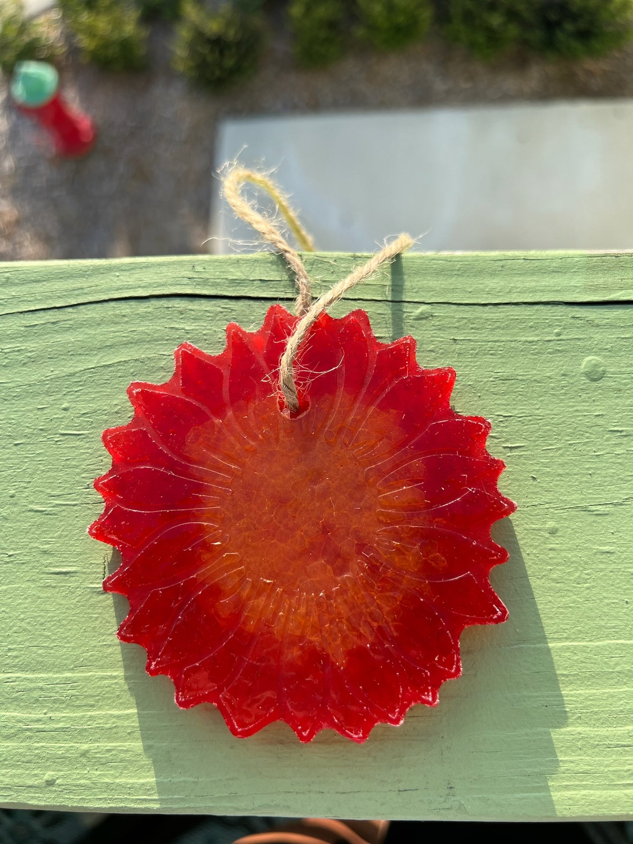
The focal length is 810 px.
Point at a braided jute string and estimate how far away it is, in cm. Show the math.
Pixel: (298, 266)
Opposite edges: (259, 173), (298, 409)
Size in the image = sqrt((298 - 259)^2 + (409 - 173)^2) = 239 px
Real size: about 5.3 cm
Distance from the camera = focal length * real size / size in the image = 810 * 5.3 / 239 = 18.0 cm
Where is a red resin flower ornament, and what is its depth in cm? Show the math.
Pixel: (302, 528)
Opposite edges: (238, 326), (359, 741)
Size in the image = sqrt((359 - 238)^2 + (741 - 326)^2) = 432 px
Real size: about 8.9 cm
Distance from the camera = focal length * real size / size in the image = 810 * 8.9 / 432 = 16.7 cm
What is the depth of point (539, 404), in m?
0.184
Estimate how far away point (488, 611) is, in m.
0.163
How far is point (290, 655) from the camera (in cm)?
16.2
